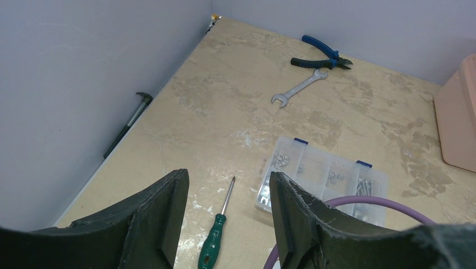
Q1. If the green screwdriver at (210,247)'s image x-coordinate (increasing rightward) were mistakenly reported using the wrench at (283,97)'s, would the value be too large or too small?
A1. Too large.

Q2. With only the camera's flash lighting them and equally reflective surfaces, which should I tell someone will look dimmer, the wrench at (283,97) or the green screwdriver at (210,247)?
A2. The wrench.

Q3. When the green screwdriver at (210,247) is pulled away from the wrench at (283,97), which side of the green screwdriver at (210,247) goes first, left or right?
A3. Left.

